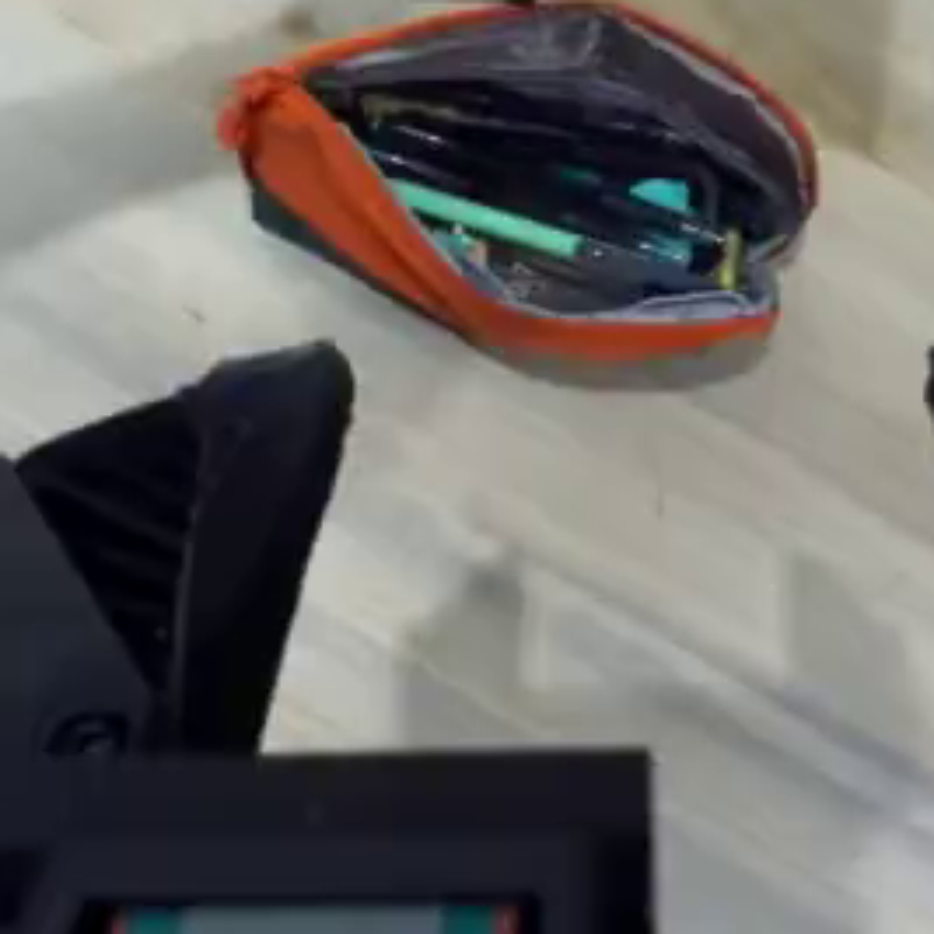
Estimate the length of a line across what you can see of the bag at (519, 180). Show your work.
Real size ≈ 22.2 cm
Edges: (246, 180), (816, 180)
Size in the image = 816 - 246 = 570 px
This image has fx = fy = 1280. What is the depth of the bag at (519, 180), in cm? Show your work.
Depth = focal length · real size / size in the image = 1280 · 22.2 / 570 = 49.9 cm
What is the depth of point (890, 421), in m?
0.55
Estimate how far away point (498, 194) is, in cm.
50.9
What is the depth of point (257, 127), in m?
0.47
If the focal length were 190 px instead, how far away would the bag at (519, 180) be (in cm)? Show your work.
Depth = focal length · real size / size in the image = 190 · 22.2 / 570 = 7.4 cm
